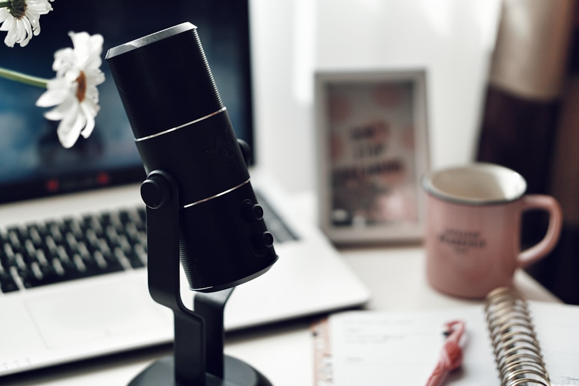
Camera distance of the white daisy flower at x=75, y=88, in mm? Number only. 623
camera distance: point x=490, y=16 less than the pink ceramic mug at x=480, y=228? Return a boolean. false
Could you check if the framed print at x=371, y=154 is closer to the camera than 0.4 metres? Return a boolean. false
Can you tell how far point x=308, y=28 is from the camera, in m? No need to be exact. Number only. 1.13
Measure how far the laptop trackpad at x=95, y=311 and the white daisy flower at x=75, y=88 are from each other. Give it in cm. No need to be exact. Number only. 18
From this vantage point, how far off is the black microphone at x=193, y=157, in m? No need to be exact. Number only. 0.60
